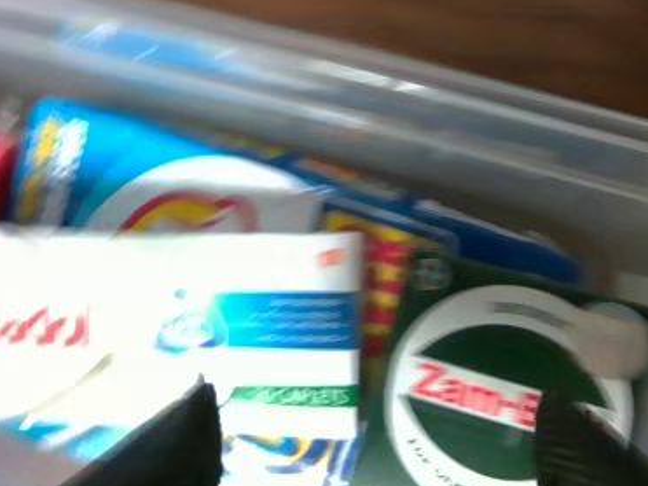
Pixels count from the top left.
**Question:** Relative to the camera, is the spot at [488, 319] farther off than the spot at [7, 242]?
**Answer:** no

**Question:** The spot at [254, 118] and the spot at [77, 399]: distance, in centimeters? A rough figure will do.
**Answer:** 10

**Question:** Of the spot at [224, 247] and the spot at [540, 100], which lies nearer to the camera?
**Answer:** spot at [224, 247]

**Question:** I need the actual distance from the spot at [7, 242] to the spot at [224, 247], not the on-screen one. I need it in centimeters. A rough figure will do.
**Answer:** 6

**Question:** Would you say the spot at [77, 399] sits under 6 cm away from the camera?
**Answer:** no

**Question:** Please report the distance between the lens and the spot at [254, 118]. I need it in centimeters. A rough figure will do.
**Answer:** 20

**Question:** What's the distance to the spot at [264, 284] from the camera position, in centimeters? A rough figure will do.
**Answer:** 14

